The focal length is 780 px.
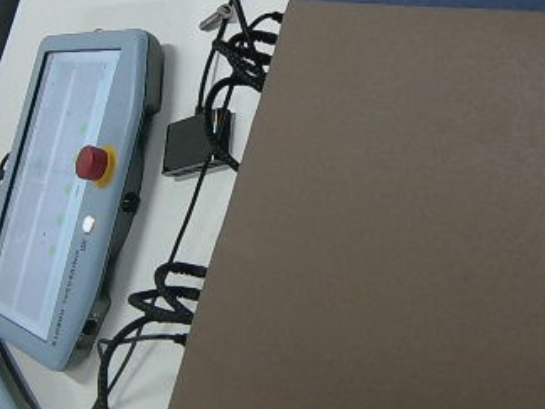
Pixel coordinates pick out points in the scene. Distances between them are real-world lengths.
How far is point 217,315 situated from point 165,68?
0.35m

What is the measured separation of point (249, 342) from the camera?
37.5cm

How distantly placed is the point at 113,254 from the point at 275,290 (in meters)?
0.33

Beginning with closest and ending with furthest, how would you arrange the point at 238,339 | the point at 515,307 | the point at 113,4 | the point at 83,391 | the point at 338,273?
1. the point at 515,307
2. the point at 338,273
3. the point at 238,339
4. the point at 83,391
5. the point at 113,4

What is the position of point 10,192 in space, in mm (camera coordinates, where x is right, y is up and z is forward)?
(-264, 13, 809)

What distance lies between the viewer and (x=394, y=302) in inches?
12.39

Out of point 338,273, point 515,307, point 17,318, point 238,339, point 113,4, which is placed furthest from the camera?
point 113,4

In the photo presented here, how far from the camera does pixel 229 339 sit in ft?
1.27

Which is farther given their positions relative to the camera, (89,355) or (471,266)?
(89,355)

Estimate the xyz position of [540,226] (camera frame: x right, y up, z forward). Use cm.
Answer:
(9.5, -0.8, 27.1)

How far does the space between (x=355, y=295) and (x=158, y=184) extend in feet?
1.15

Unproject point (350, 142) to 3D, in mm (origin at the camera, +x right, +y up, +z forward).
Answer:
(36, 28, 350)

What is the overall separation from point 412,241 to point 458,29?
0.09 meters

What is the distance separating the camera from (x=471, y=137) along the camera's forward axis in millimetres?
301

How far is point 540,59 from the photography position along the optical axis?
283 millimetres

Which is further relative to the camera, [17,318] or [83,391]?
[17,318]

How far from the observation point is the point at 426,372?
11.68 inches

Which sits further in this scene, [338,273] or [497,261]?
[338,273]

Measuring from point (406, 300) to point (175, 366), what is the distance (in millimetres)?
320

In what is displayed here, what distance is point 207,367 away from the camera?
1.296 ft

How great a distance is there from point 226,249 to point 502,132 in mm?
166

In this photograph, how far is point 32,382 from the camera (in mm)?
753

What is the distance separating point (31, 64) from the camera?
0.92 metres
